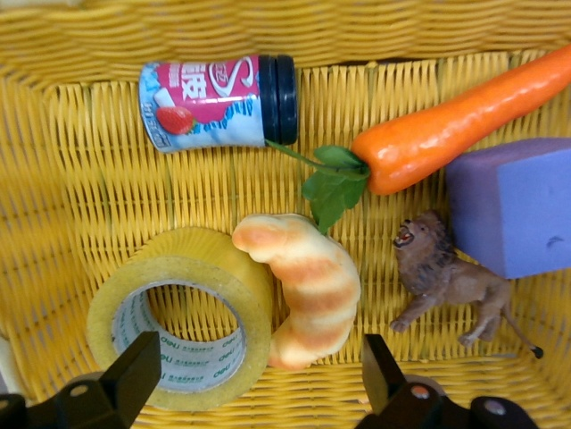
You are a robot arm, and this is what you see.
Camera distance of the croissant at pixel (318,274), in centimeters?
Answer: It's 20.8cm away.
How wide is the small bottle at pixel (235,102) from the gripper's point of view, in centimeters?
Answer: Best guess: 4.1cm.
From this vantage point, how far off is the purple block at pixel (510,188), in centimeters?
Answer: It's roughly 17.1cm from the lens.
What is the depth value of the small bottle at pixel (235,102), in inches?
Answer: The small bottle at pixel (235,102) sits about 6.7in away.
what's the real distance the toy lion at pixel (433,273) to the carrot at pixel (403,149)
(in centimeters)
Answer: Roughly 8.1cm in a straight line.
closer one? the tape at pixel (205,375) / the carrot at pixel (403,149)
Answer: The carrot is nearer.
